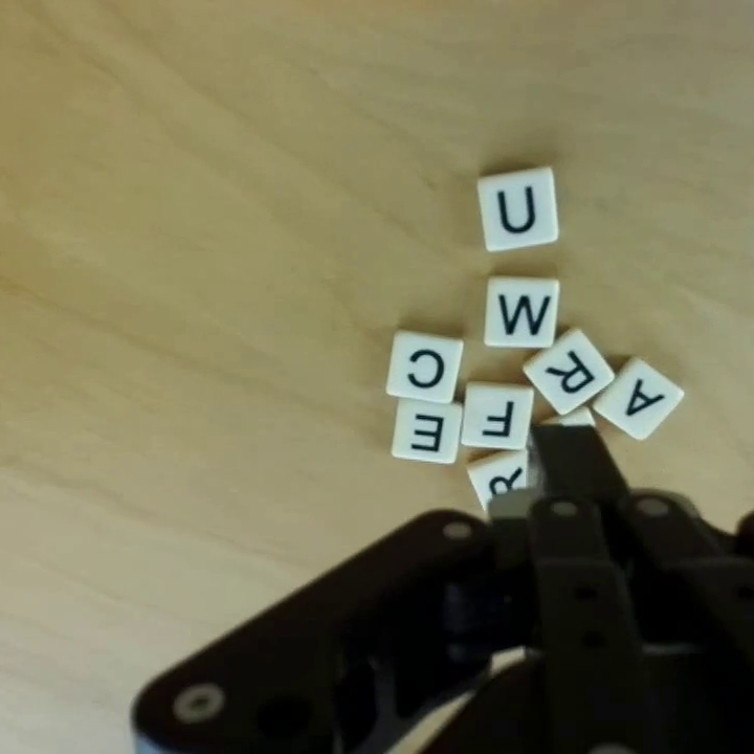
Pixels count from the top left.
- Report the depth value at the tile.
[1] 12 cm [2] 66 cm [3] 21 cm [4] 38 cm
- [3] 21 cm
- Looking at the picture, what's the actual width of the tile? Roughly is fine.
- 2 cm
